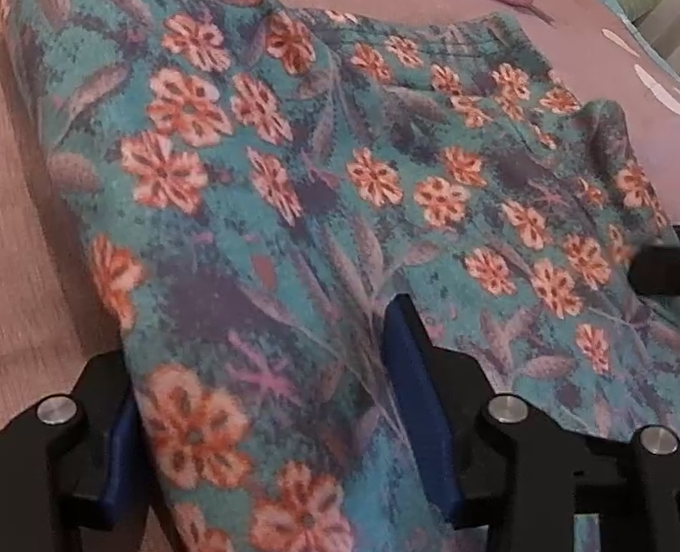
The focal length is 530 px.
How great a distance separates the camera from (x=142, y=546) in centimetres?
8.2

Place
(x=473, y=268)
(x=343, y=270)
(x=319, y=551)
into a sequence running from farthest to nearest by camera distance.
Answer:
(x=473, y=268), (x=343, y=270), (x=319, y=551)

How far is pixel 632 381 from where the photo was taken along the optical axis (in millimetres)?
154

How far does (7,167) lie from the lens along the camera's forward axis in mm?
99

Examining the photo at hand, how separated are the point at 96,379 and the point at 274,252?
3.9cm

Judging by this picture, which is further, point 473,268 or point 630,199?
point 630,199

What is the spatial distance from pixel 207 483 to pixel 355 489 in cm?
2.4

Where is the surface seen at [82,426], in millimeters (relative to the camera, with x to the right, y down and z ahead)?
(-39, 25, 73)

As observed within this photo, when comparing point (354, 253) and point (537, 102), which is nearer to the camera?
point (354, 253)

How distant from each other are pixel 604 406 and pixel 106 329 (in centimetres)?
13.6

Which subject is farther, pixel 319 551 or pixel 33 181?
pixel 33 181

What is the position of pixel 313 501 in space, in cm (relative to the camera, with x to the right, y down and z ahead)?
(-0.3, 3.5, 7.6)

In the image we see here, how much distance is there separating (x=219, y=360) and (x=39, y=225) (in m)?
0.054

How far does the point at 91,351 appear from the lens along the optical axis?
0.310 ft

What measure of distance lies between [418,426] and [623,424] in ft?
0.303

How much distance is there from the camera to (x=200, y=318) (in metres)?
0.080

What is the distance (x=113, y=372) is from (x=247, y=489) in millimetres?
32

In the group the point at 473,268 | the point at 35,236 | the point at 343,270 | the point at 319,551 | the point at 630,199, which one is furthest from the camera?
the point at 630,199

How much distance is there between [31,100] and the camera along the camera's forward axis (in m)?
0.095

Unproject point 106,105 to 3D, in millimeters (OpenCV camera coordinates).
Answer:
(-44, -31, 89)

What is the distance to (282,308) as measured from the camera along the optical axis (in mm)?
88

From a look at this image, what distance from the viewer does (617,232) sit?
0.180 m

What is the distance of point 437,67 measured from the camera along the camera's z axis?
0.186 meters
